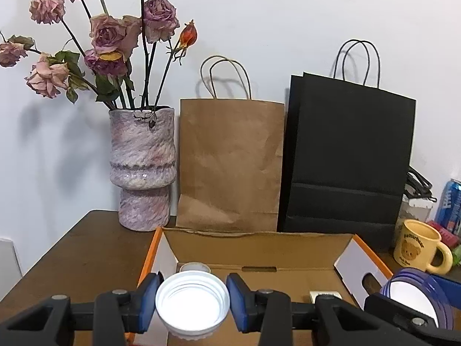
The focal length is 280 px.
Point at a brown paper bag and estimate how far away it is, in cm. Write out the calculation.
Pixel: (229, 140)
Opposite edges: (180, 141), (282, 145)
Span in the image = sqrt((282 - 180)^2 + (145 - 141)^2) = 102 px
Physical span ≈ 20.5 cm
Depth = focal length * physical span / span in the image = 280 * 20.5 / 102 = 56.3 cm
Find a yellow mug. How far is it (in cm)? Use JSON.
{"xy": [419, 241], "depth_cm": 40.4}
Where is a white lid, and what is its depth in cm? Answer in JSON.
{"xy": [192, 300], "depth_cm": 13.3}
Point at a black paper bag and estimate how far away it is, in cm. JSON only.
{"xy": [347, 133], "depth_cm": 43.5}
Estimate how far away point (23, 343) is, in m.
0.06
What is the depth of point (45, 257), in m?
0.45
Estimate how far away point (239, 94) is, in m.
0.54
